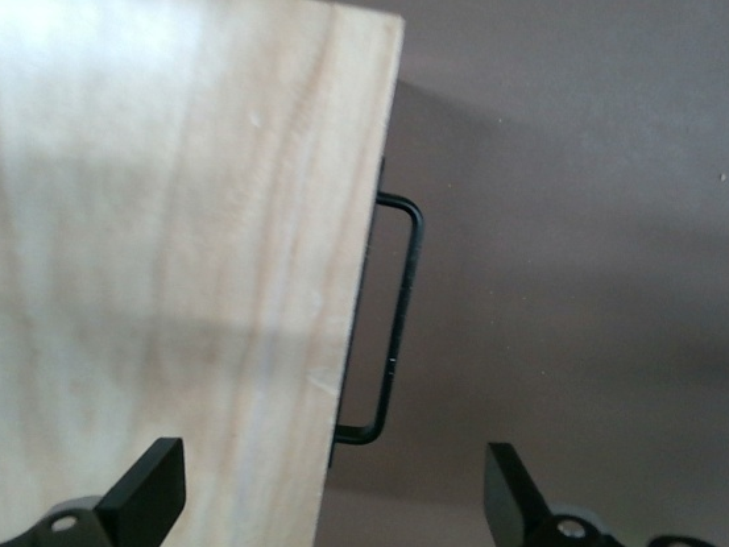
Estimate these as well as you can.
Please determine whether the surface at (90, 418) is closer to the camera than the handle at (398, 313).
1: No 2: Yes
2
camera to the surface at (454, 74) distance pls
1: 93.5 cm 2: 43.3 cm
2
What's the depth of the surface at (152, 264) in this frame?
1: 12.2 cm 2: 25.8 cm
2
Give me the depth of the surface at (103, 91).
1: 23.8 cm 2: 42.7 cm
1
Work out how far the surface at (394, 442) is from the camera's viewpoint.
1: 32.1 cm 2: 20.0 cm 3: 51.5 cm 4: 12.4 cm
3
